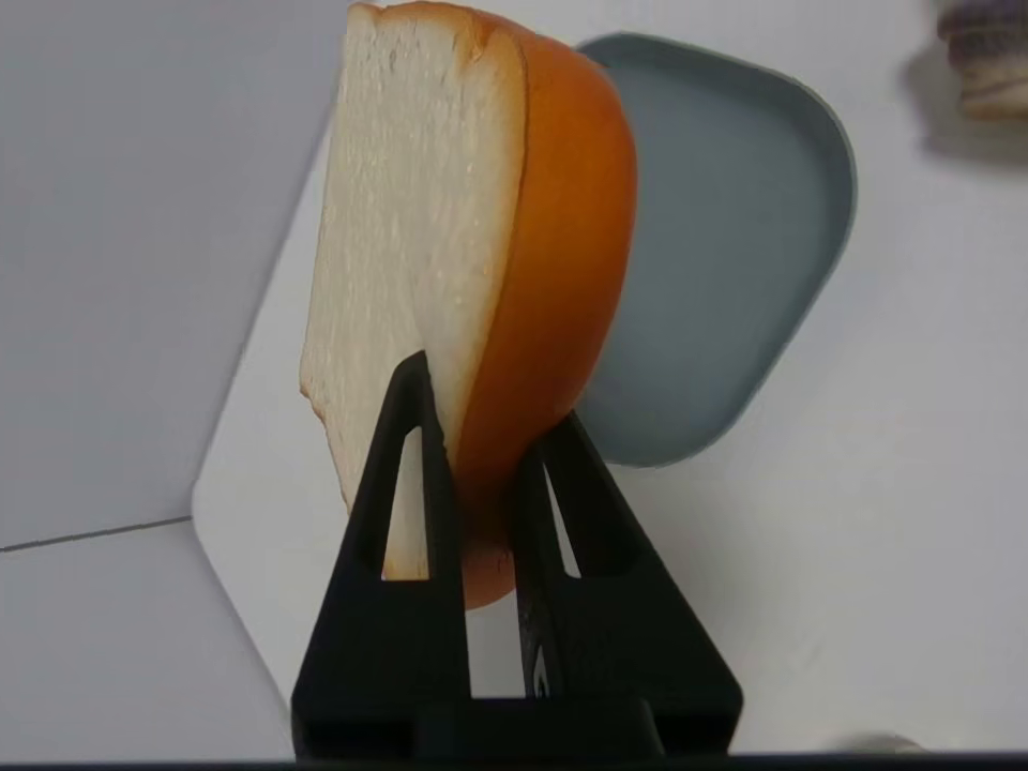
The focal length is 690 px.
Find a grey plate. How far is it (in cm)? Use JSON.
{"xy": [745, 156], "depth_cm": 22.7}
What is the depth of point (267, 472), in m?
0.459
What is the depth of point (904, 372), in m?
0.199
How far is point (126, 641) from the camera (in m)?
0.439
